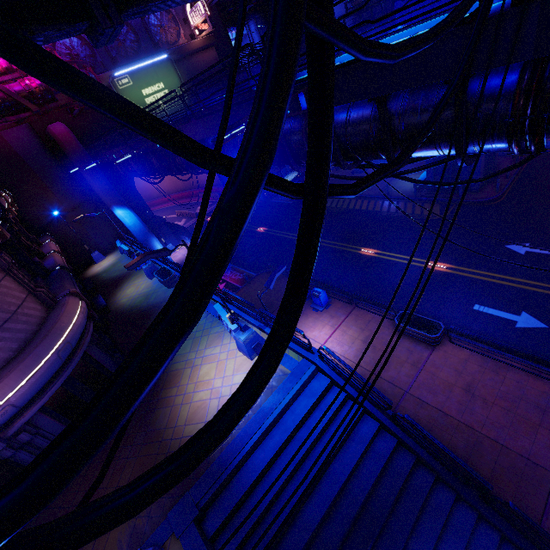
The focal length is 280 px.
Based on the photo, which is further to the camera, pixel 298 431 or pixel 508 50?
pixel 298 431

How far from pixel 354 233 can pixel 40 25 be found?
2418 centimetres

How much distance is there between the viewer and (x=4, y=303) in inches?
381

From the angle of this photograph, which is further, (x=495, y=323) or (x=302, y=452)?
(x=495, y=323)

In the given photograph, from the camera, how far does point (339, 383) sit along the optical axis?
9805mm

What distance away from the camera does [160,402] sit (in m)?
11.8

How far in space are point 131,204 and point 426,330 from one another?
32567 mm

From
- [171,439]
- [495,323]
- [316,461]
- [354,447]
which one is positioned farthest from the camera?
[495,323]

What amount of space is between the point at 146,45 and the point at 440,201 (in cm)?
3644

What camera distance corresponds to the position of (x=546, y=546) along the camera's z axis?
767 centimetres

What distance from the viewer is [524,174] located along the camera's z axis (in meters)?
22.0

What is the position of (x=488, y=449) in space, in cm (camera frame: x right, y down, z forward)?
(791, 644, 1018)

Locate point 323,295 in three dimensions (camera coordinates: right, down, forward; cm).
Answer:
(320, 133, 1811)

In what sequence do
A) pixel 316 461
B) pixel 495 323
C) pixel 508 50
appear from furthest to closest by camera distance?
pixel 495 323 → pixel 508 50 → pixel 316 461

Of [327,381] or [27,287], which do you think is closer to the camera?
[327,381]

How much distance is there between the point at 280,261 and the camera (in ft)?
82.2

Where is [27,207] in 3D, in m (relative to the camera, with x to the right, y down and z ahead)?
(-22.78, -6.22, 25.36)

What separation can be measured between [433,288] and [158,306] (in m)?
17.3

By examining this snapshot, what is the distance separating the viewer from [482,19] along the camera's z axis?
11.9 feet

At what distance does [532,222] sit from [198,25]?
42.3m

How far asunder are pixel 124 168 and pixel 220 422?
26.5m

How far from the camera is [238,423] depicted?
7.19 ft

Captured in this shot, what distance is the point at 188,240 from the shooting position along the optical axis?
34.4 metres
